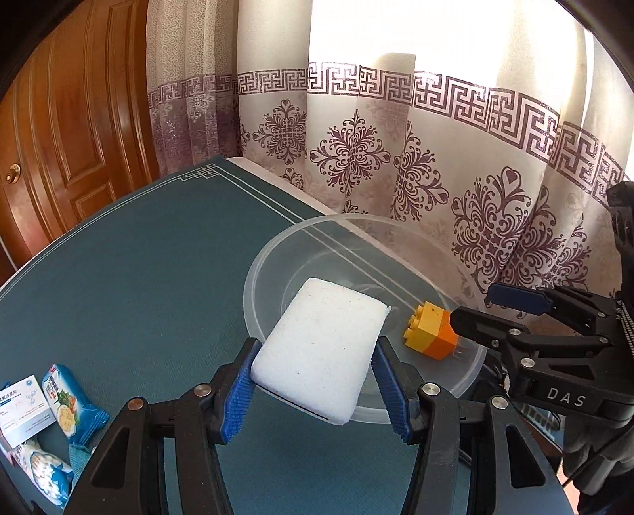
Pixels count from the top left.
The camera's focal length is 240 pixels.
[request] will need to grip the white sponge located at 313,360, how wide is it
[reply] Approximately 4.4 cm.
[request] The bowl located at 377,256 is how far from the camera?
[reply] Approximately 28.3 cm.
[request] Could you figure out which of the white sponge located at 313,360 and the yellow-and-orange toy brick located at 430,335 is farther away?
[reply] The yellow-and-orange toy brick.
